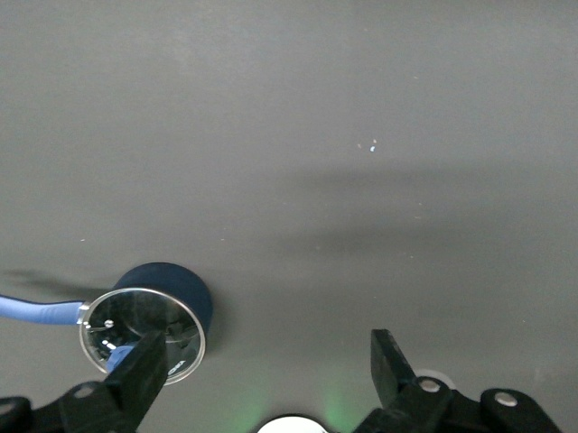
Q1. Is the light blue handle seen at (60, 313) located on the left relative to the gripper in this image? True or false?
A1. True

Q2. How far forward of the tool tip is the light blue handle seen at (60, 313), along the tool axis? I need it in inches.
A2. Close to 12.1 inches.

